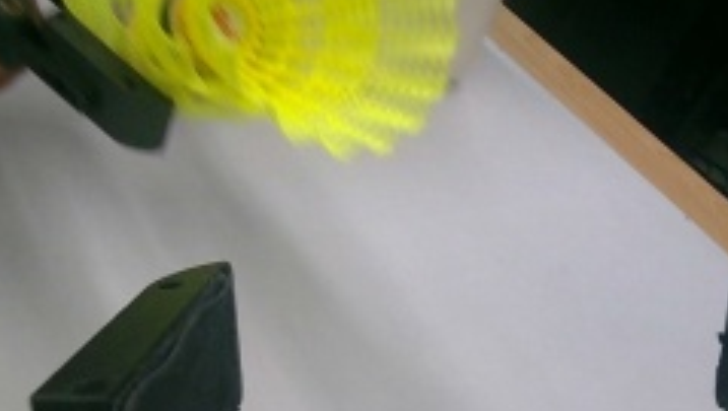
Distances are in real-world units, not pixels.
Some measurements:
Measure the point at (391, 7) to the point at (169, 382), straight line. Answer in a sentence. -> Measured point to point, the point at (391, 7) and the point at (169, 382) are 5.2 in apart.
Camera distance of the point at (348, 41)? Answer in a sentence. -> The z-distance from the camera to the point at (348, 41) is 7.1 in.
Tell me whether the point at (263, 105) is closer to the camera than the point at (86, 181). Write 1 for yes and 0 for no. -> 1
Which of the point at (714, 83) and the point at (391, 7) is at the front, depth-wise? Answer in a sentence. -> In the depth comparison of the point at (714, 83) and the point at (391, 7), the closer one is the point at (391, 7).
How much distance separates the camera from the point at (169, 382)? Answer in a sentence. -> The point at (169, 382) lies at roughly 2.8 in from the camera.
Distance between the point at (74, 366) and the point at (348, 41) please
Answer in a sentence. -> The point at (74, 366) and the point at (348, 41) sit about 5.1 in from each other.
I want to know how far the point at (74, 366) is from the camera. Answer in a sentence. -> Relative to the camera, the point at (74, 366) sits at a depth of 2.7 in.
